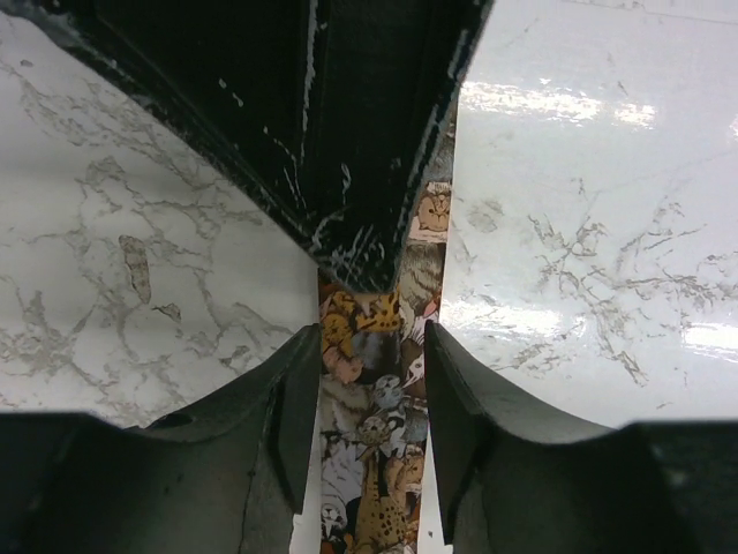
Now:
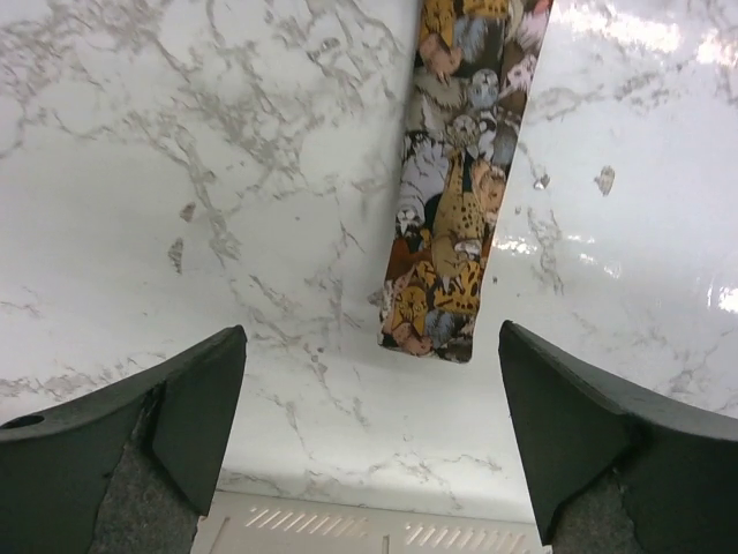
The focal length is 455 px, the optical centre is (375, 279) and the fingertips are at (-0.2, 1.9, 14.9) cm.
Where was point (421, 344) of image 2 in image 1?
out of view
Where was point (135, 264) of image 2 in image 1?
out of view
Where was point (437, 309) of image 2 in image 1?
out of view
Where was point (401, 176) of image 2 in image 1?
[322, 474]
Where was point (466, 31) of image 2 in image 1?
[363, 344]
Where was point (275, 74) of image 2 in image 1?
[190, 380]
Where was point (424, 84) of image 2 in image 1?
[332, 389]
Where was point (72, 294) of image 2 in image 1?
out of view
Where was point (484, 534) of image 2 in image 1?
out of view
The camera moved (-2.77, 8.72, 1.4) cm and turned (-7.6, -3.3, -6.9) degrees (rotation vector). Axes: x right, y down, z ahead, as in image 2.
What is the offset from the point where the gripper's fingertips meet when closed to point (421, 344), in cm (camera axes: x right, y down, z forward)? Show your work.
Same point in image 1: out of view, so can't triangulate
Estimated depth ≈ 17.2 cm
Right of the camera = (x − centre x) × depth / focal length = (421 − 375) × 17.2 / 455 = 1.7 cm
Down from the camera = (y − centre y) × depth / focal length = (344 − 279) × 17.2 / 455 = 2.5 cm
From the fingertips = (right, down, depth) − fingertips = (1.7, 2.5, 17.2) − (-0.2, 1.9, 14.9) = (1.9, 0.6, 2.3) cm
Between the fingers? no
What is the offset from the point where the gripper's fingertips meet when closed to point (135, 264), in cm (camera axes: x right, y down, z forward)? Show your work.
Same point in image 1: out of view, so can't triangulate
Estimated depth ≈ 20.4 cm
Right of the camera ≈ -10.9 cm
Down from the camera ≈ -0.6 cm
From the fingertips = (right, down, depth) − fingertips = (-10.9, -0.6, 20.4) − (-0.2, 1.9, 14.9) = (-10.7, -2.5, 5.5) cm
Between the fingers? no
